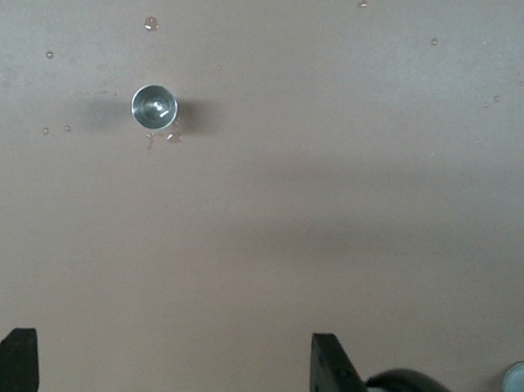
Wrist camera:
**How far away does the grey metal jigger at (154,103) sit from the point where this was shot? Report lengths in centimetres.**
Maybe 49.4 cm.

**Across, is the grey metal jigger at (154,103) bigger than 10 cm?**
No

